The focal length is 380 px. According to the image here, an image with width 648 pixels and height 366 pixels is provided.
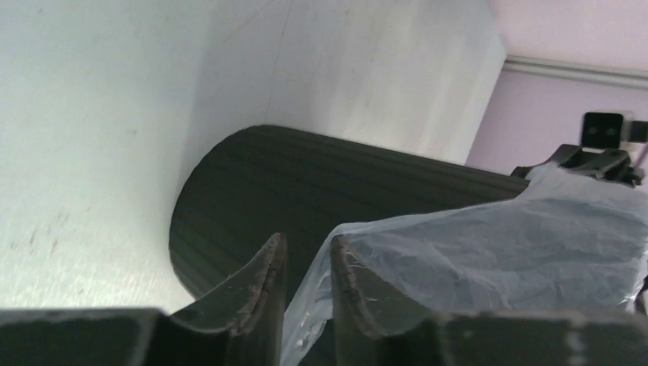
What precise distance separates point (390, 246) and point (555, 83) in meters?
0.894

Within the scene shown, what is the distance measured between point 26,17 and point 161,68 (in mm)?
77

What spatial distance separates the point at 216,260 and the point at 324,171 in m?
0.093

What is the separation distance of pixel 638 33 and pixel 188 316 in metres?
0.832

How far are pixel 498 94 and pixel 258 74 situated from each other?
79.0 cm

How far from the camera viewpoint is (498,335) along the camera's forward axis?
0.032 meters

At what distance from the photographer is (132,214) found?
26.8cm

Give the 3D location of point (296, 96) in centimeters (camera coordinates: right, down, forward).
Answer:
(-2.7, -8.3, 36.7)

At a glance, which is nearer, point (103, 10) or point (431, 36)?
point (103, 10)

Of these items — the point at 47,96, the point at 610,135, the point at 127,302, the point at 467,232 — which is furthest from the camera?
the point at 610,135

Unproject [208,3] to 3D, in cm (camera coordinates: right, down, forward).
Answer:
(-8.1, -12.6, 26.6)

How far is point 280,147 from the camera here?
0.930ft

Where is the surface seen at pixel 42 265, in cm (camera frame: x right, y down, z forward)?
(-17.9, 5.2, 23.0)

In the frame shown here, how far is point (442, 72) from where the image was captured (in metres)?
0.618

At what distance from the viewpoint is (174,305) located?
0.328m

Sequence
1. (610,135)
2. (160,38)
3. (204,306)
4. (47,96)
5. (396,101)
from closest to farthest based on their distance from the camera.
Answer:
(204,306) → (47,96) → (160,38) → (610,135) → (396,101)

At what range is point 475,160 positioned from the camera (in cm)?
95.1

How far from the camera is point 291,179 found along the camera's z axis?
0.253 meters

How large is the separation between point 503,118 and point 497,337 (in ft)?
3.279

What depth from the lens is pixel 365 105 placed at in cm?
47.0

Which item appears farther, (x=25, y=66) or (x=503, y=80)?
(x=503, y=80)

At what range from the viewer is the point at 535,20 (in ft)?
2.291

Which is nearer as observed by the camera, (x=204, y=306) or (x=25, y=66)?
(x=204, y=306)
